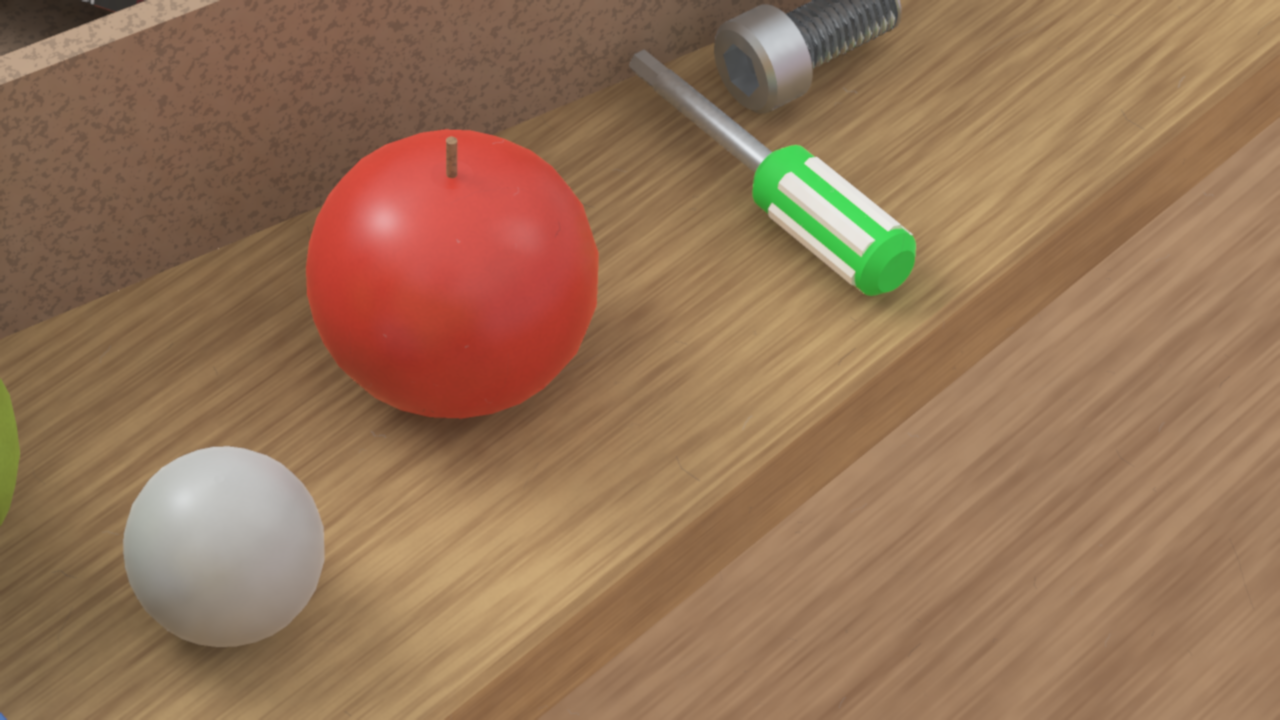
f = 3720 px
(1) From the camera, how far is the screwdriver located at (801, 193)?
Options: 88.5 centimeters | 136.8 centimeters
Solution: 88.5 centimeters
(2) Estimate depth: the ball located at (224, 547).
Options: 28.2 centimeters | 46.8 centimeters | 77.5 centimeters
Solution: 77.5 centimeters
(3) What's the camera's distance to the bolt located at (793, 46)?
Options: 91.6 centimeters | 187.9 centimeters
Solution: 91.6 centimeters
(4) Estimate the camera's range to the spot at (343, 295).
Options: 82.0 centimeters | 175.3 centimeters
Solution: 82.0 centimeters
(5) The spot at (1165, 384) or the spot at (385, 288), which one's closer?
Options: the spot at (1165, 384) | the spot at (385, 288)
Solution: the spot at (385, 288)
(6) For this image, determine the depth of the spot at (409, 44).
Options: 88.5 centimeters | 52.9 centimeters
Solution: 88.5 centimeters
